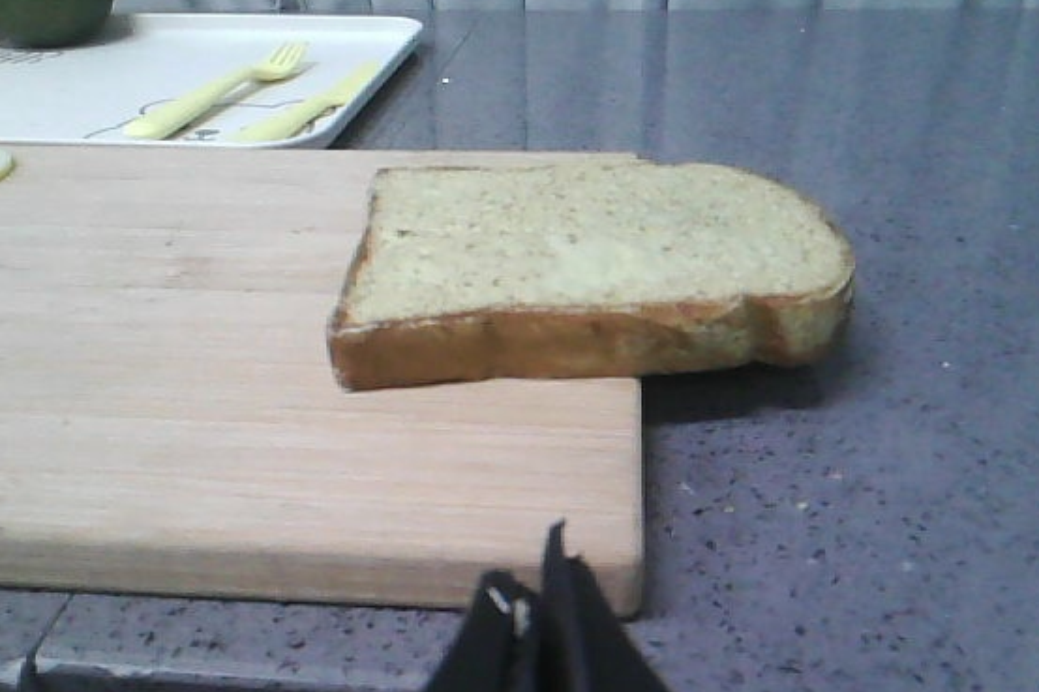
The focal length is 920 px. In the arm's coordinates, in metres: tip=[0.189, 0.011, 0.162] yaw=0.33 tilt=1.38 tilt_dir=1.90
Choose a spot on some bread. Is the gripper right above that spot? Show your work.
Bread: at (591, 267)
Where the gripper would land: below the picture
Offset right in the picture ≈ 0.015 m
Offset up in the picture ≈ 0.152 m
Picture right, in the arm's axes = (cos(yaw), sin(yaw)) = (cos(0.33), sin(0.33)) = (0.946, 0.324)
Picture up, in the arm's axes = (-sin(yaw), cos(yaw)) = (-0.324, 0.946)
Move = offset right × picture right + offset up × picture up = 0.015 × (0.946, 0.324) + 0.152 × (-0.324, 0.946) = (-0.035, 0.149) m
Target = tip + move = (0.189, 0.011) + (-0.035, 0.149) = (0.154, 0.160) m
Length of the move = √((-0.035)² + 0.149²) = 0.153 m
Lined up (within 0.02 m)? 0.153 ≥ 0.02, so no
